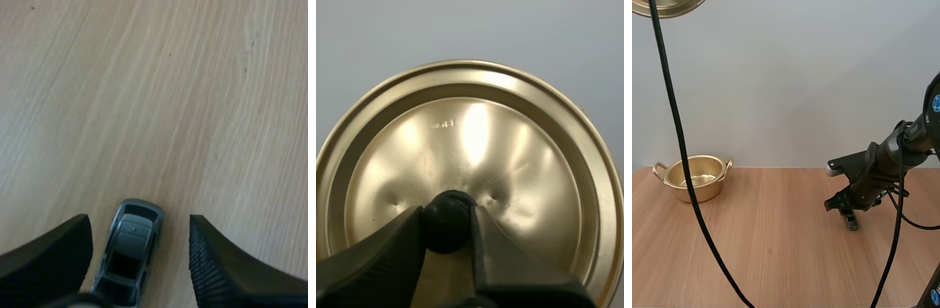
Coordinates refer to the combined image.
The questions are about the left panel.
excess range of pixel x=278, y=45 relative to pixel x=136, y=214: 2 inches
larger camera distance the small grey toy car located at x=129, y=252 or pixel x=269, y=86: pixel x=269, y=86
viewer distance to pixel x=214, y=183: 6 inches
Distance (pixel x=136, y=214, pixel x=269, y=86): 5 inches
depth at pixel x=28, y=241: 6 inches
pixel x=78, y=206 camera range: 6 inches
camera-to-pixel x=284, y=214 distance: 6 inches
